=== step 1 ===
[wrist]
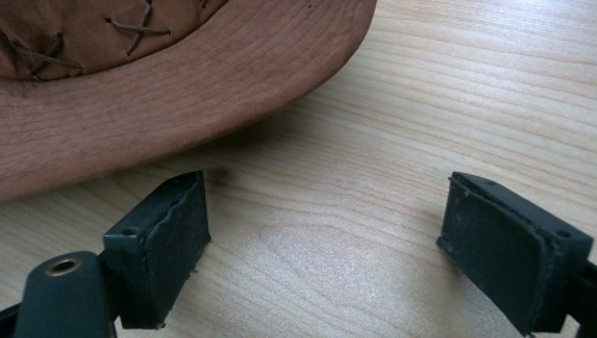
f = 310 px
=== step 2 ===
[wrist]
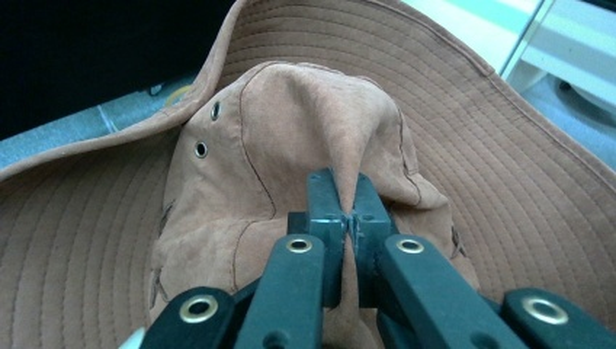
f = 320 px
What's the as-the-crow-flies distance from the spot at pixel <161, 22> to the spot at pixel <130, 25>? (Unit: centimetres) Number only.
11.8
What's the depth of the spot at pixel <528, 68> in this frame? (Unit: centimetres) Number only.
144.2
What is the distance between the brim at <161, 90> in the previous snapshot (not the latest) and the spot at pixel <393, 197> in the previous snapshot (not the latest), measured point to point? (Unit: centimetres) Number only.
9.6
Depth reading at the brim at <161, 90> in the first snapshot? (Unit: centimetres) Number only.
11.4
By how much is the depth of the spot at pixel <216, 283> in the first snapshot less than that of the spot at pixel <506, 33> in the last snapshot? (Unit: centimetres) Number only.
112.4
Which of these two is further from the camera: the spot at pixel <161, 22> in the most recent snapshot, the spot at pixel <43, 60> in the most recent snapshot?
spot at pixel <161, 22> in the most recent snapshot
